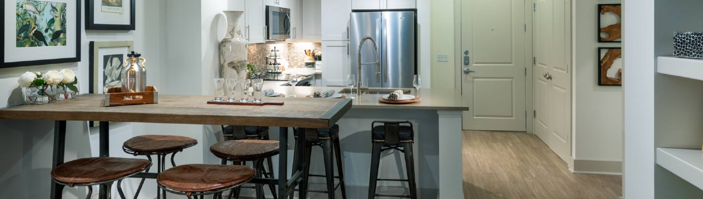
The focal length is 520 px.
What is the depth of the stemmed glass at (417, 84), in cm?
397.3
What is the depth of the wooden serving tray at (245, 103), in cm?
242.6
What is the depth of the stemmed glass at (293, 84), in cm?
527.7
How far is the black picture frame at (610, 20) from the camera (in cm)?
448.0
